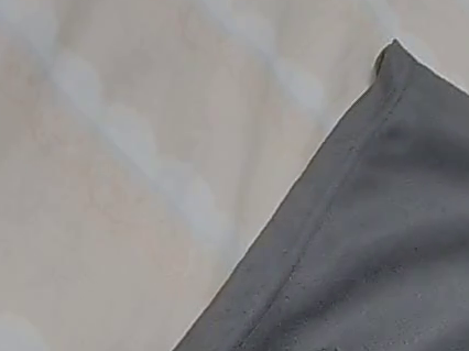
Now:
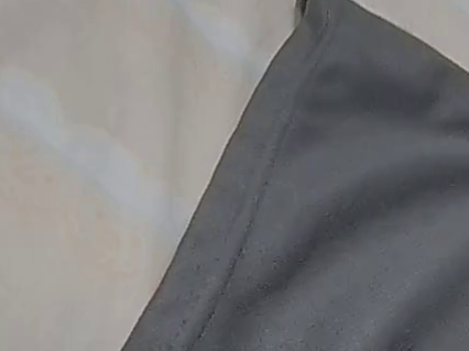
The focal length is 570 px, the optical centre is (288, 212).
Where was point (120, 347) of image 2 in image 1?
[176, 343]
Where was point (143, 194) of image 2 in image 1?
[214, 221]
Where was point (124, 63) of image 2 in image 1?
[214, 108]
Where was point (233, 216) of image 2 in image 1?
[287, 249]
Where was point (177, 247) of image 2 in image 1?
[236, 269]
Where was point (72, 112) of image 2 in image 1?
[164, 147]
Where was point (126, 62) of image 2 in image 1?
[215, 107]
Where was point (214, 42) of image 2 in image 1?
[294, 95]
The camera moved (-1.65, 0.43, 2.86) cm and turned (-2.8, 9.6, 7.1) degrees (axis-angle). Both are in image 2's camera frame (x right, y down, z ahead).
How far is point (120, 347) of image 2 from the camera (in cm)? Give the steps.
Same point in image 1: (176, 343)
Lens distortion: too large to triangulate
Depth by eye ≈ 14.2 cm
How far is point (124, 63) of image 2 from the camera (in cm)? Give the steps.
Same point in image 1: (214, 108)
Lens distortion: too large to triangulate
Depth by eye ≈ 17.9 cm
